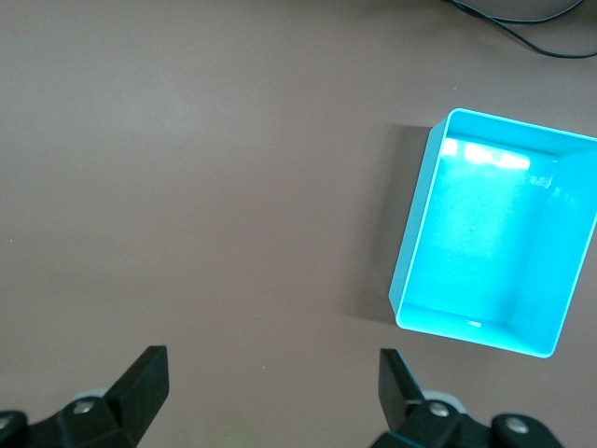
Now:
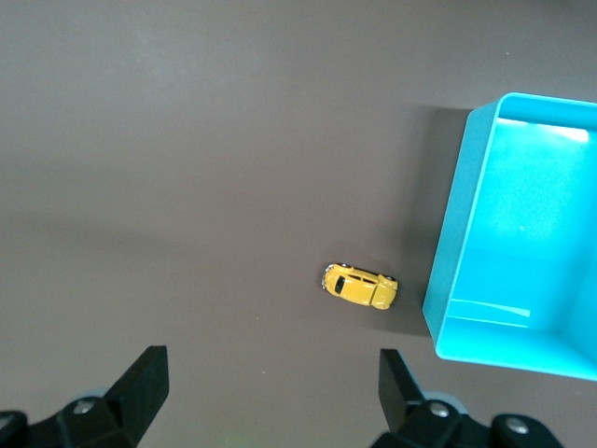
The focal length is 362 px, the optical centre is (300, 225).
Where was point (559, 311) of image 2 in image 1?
[508, 301]
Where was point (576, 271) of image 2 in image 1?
[519, 266]
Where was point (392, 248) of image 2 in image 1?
[365, 244]
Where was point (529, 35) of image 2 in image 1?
[472, 74]
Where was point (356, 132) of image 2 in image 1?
[336, 144]
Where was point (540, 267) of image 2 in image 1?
[490, 263]
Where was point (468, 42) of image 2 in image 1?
[425, 76]
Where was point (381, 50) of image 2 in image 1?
[356, 80]
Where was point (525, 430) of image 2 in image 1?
on the gripper
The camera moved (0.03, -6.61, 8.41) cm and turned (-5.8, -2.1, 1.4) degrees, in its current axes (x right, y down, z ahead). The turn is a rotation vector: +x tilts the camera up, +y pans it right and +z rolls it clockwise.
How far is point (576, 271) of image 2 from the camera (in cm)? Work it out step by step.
In image 1: (519, 266)
Lens distortion: small
Corrected for the turn = (519, 266) rotated by (5.8, 2.1, -1.4) degrees = (537, 224)
Disparity in y = 224 - 271 = -47 px
Pixels from centre = 224 - 225 = -1 px
Depth = (focal length × move down - pixels from centre × move ahead) / disparity = (362 × (-6.61) - (-1) × 8.41) / (-47) = (-2392.82 - (-8.41)) / (-47) = -2384.41 / (-47) = 50.7 cm
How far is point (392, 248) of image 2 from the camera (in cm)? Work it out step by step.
In image 1: (365, 244)
Lens distortion: small
Corrected for the turn = (365, 244) rotated by (5.8, 2.1, -1.4) degrees = (379, 206)
Disparity in y = 206 - 248 = -42 px
Pixels from centre = 206 - 225 = -19 px
Depth = (focal length × move down - pixels from centre × move ahead) / disparity = (362 × (-6.61) - (-19) × 8.41) / (-42) = (-2392.82 - (-159.79)) / (-42) = -2233.03 / (-42) = 53.2 cm
